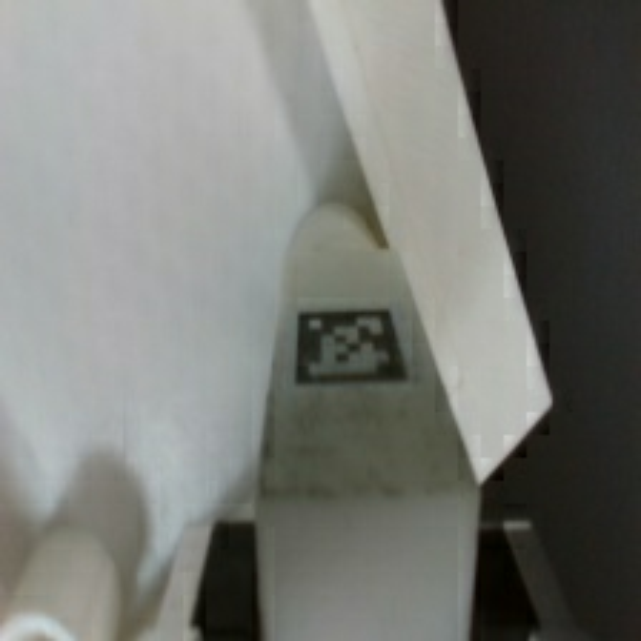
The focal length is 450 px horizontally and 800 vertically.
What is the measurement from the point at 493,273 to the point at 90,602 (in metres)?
0.142

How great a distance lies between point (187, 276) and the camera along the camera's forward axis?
150mm

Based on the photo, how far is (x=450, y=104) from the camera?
0.116 meters

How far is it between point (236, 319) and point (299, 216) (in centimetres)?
2.9

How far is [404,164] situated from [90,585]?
0.429 feet

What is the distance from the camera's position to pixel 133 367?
15.5 centimetres

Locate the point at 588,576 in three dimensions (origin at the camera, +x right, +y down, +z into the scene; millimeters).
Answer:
(107, 60, 185)

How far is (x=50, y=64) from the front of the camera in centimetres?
13.6

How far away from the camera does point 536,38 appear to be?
0.468 ft

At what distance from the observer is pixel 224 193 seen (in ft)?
0.477

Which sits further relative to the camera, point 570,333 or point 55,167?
point 570,333

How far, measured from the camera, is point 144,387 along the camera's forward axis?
0.156 m

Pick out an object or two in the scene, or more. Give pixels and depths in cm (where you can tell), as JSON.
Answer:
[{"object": "leg", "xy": [356, 459]}, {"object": "panel", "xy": [144, 258], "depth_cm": 14.8}]

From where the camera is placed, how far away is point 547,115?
0.485ft

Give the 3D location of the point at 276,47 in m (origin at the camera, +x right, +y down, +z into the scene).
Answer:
(-0.015, -0.046, 0.138)

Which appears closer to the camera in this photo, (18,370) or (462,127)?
(462,127)

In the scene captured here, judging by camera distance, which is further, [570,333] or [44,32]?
[570,333]

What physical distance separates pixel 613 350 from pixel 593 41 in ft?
0.209
